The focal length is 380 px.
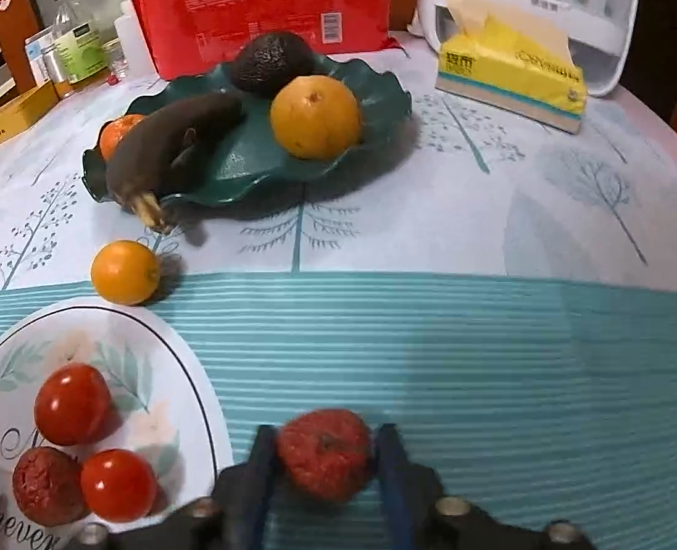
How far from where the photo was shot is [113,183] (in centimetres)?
16.6

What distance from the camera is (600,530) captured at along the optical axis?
0.09 metres

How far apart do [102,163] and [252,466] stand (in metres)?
0.24

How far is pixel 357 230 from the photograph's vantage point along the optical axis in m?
0.19

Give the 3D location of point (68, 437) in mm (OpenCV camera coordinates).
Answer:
(-102, 57, 105)

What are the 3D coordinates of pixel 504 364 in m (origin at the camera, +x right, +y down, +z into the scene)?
(0.068, 0.034, 0.139)

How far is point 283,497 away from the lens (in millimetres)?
109

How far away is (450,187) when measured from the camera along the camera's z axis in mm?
213

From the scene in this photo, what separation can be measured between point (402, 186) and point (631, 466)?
0.611 feet

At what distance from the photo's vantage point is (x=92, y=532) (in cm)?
5.4

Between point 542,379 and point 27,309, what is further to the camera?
point 27,309

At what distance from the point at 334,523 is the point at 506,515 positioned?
6.1cm

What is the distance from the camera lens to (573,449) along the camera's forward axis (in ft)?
0.37

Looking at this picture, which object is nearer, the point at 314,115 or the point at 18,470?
the point at 18,470

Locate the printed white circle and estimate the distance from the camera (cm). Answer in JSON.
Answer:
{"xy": [195, 400], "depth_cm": 13.3}

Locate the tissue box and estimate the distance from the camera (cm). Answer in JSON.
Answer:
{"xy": [510, 79], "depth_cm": 27.2}

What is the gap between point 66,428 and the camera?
0.10 m

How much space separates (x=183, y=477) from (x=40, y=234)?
22.1 cm

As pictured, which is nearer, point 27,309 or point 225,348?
point 225,348
